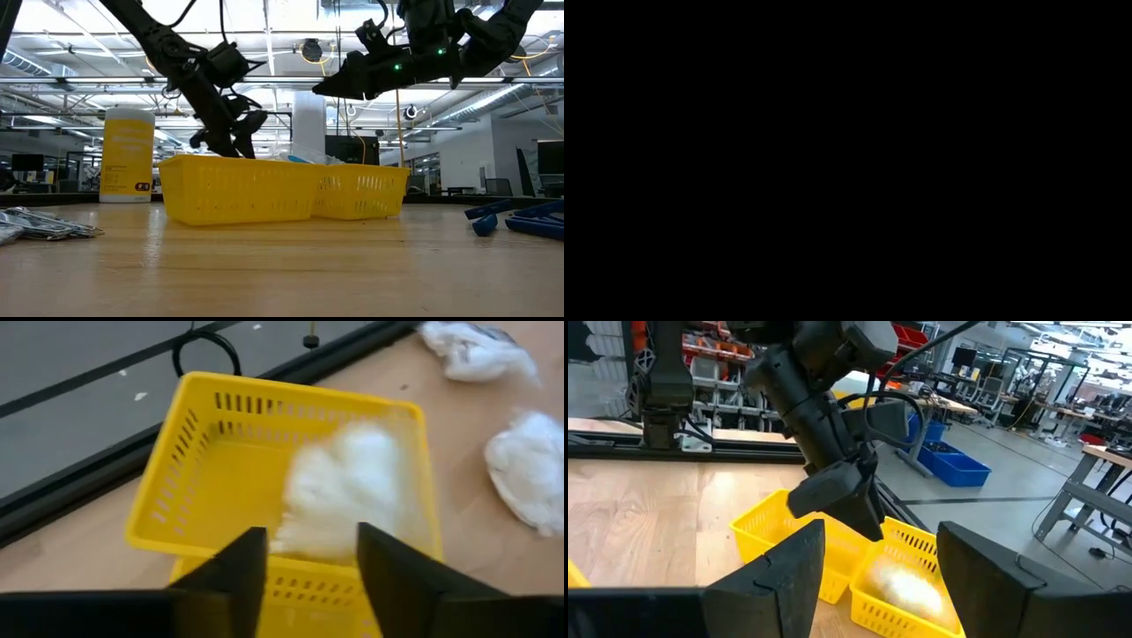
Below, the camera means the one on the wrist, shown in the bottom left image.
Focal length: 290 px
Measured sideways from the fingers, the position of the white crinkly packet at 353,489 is 0.029 meters right.
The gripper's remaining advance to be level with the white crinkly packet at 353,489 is 0.055 meters.
